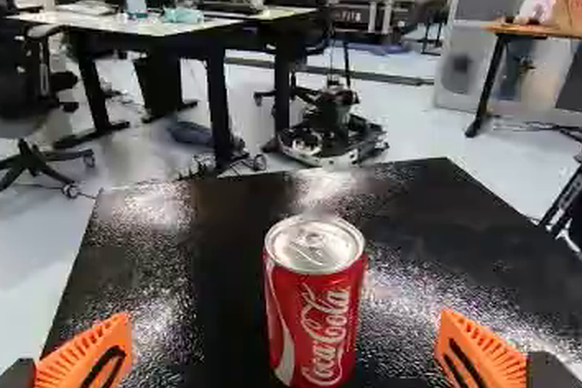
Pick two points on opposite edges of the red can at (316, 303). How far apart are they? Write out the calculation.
Physical span ≈ 5.1 cm
Opposite edges: (267, 303), (359, 303)
Span in pixels = 359 - 267 = 92 px
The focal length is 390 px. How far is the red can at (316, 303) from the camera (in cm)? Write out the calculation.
Depth = focal length × physical span / span in pixels = 390 × 5.1 / 92 = 21.6 cm
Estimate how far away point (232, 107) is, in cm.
335.4
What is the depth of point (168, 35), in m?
1.610
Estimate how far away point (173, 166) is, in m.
2.407
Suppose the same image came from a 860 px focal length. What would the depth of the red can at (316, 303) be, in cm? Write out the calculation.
Depth = focal length × physical span / span in pixels = 860 × 5.1 / 92 = 47.7 cm
